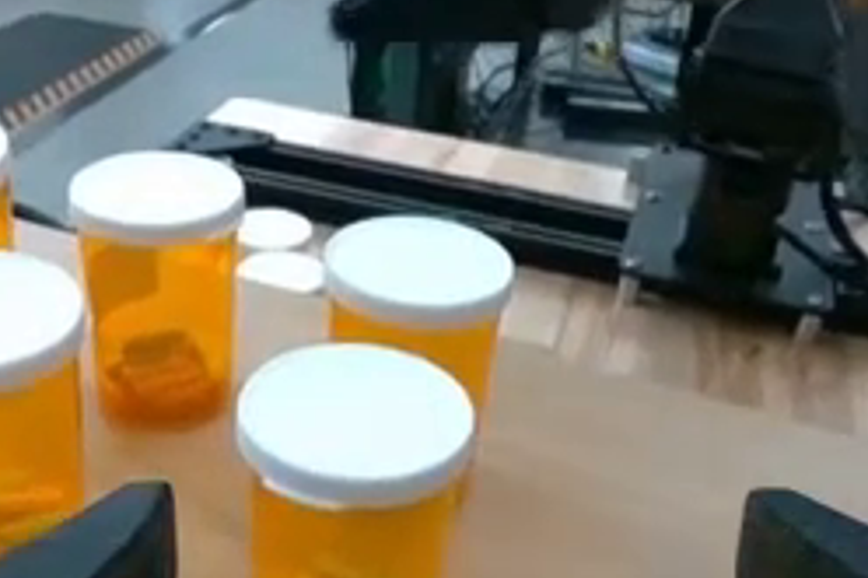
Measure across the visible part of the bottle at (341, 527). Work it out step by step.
Actual size ≈ 3.9 cm
Edges: (250, 527), (453, 527)
Apparent size = 453 - 250 = 203 px
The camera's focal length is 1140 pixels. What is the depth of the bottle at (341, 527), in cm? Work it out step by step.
Distance = focal length · actual size / apparent size = 1140 · 3.9 / 203 = 21.9 cm
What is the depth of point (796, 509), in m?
0.10
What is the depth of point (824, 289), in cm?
67.4
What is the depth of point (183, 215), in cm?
29.0
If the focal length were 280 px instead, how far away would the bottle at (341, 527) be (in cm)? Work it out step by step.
Distance = focal length · actual size / apparent size = 280 · 3.9 / 203 = 5.4 cm
